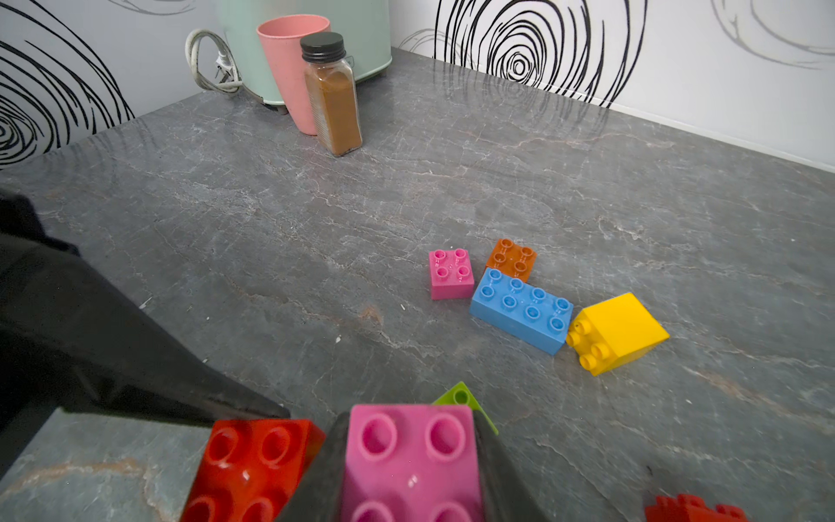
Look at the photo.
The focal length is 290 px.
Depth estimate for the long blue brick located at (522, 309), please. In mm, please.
202 millimetres
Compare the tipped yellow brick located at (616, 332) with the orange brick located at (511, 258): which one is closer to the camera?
The tipped yellow brick
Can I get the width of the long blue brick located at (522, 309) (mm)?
35 millimetres
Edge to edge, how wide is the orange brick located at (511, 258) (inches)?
1.3 inches
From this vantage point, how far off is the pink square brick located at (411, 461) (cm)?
6.8 centimetres
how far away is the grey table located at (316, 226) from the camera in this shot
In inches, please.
11.1 inches
